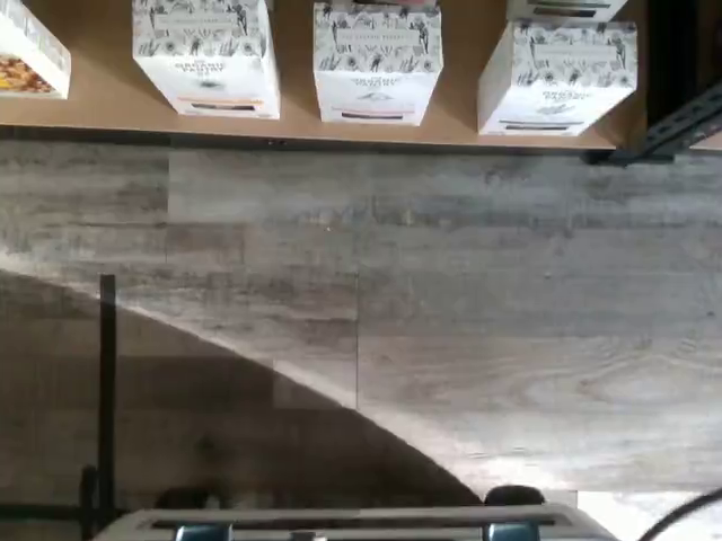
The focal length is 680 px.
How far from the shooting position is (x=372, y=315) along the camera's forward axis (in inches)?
34.51

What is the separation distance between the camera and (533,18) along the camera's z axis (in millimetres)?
822

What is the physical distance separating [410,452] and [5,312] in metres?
0.54

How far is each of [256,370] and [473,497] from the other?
319mm

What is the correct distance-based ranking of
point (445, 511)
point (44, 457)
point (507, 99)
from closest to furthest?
point (445, 511)
point (507, 99)
point (44, 457)

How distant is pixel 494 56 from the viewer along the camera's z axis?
0.73 m

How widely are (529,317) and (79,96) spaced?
2.017 feet

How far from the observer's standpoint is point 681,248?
2.950ft

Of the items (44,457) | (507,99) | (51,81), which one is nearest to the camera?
(507,99)

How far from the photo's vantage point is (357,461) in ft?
2.83

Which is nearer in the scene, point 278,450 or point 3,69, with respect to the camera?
point 3,69

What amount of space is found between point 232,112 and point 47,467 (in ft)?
1.63

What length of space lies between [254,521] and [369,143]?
0.48 m

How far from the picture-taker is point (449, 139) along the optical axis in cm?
82.6

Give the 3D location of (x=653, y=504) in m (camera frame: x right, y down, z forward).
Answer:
(0.362, 0.283, 0.876)

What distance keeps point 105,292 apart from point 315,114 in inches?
13.72

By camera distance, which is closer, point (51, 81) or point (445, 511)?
point (445, 511)

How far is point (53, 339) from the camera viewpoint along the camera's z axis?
0.86 metres

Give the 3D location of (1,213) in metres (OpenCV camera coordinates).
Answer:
(-0.468, -0.088, 0.869)

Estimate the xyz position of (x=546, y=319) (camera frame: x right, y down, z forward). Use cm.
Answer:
(22.9, 4.7, 88.5)

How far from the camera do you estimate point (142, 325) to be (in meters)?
0.87

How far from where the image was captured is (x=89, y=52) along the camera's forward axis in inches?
31.94

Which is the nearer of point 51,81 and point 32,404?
point 51,81
